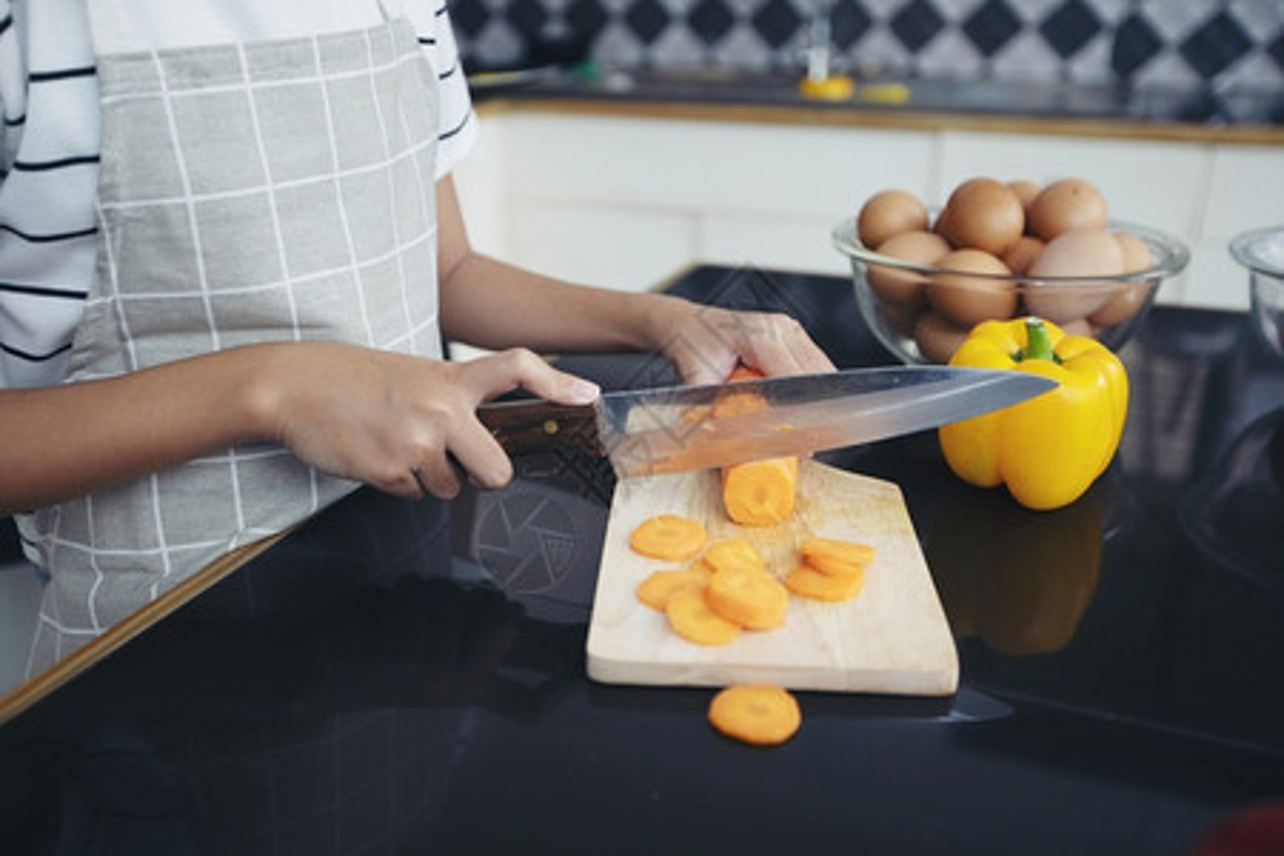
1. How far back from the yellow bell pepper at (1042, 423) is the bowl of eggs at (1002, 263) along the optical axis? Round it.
Roughly 14 cm
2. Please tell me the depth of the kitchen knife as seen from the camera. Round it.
Roughly 73 cm
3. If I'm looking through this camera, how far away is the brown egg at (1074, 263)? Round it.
Roughly 84 cm
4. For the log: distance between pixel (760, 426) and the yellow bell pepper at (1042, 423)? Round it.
Roughly 13 cm
